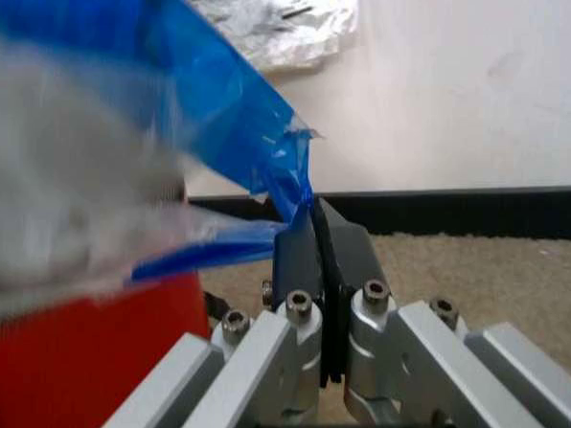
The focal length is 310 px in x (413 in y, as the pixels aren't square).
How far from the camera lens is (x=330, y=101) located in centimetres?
41.0

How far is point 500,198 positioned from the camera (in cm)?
37.2

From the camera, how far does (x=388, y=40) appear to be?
1.201ft

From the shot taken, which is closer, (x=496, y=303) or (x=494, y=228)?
(x=496, y=303)

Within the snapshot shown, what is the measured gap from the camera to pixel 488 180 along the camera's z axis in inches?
14.69

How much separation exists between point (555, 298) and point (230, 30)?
414mm

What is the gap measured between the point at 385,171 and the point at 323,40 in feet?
0.491

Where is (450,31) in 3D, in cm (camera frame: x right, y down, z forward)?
(18.0, -15.0, 34.1)

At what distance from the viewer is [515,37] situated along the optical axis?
322 millimetres

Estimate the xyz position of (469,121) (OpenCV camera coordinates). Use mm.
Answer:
(213, -80, 361)

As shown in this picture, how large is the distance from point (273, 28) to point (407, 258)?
27.1 cm

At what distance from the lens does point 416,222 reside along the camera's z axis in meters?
0.416

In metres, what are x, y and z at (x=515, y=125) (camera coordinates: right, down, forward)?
(0.255, -0.073, 0.345)

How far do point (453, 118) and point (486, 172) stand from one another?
6.3cm

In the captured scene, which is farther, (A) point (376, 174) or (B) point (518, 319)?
(A) point (376, 174)

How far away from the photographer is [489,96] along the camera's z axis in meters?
0.346

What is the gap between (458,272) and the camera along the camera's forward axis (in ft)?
1.166

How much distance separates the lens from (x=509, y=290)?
321mm

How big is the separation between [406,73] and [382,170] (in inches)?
3.76

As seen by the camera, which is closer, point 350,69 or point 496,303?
point 496,303

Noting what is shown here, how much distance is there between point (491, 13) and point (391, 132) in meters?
0.133
